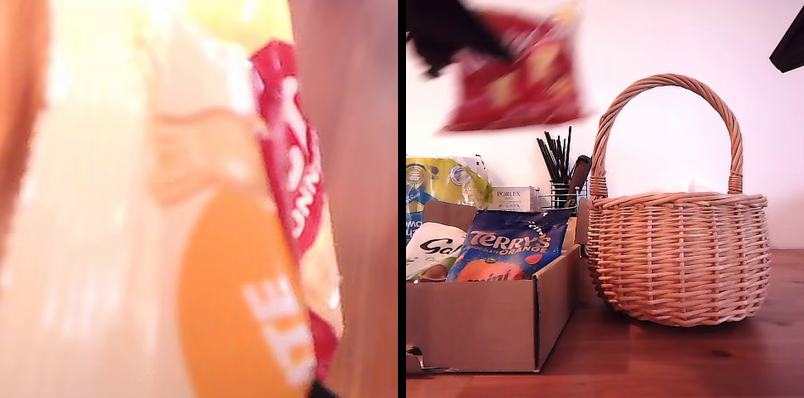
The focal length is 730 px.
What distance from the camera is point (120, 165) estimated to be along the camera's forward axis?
0.209 ft

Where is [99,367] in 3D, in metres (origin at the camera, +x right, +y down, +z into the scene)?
(-0.008, 0.013, 0.057)

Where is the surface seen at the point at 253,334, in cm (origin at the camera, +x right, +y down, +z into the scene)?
(0.5, 1.3, 7.2)

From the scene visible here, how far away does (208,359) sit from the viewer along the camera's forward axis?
0.218ft

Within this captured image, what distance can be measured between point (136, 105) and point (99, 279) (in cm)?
1.7

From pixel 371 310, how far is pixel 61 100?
0.402 m

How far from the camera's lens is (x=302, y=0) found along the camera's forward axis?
59.4 cm

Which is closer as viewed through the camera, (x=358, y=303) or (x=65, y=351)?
(x=65, y=351)

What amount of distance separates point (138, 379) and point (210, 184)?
0.79 inches

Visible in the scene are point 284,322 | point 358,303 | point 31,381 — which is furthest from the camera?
point 358,303

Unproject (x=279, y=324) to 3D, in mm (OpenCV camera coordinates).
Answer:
(8, 13, 76)

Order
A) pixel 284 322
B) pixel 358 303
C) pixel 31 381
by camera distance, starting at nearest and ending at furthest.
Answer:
pixel 31 381, pixel 284 322, pixel 358 303

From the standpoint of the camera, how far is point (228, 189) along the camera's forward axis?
7.2 cm

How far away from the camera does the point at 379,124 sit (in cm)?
54.0

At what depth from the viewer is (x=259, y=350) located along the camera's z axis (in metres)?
0.073

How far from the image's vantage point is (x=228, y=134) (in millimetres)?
74

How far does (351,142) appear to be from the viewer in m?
0.521

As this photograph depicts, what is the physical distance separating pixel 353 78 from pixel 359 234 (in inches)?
5.73

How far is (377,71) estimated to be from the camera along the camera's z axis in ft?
1.885

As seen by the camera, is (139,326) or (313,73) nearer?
(139,326)

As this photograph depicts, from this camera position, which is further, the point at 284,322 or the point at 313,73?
the point at 313,73
